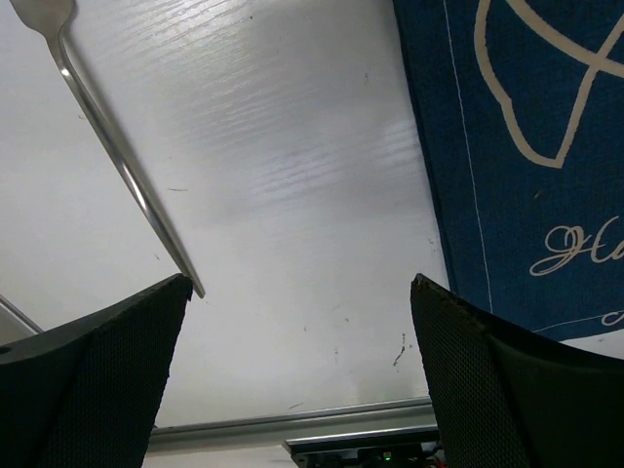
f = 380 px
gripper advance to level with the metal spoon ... 4 inches
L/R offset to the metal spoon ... left 4 inches
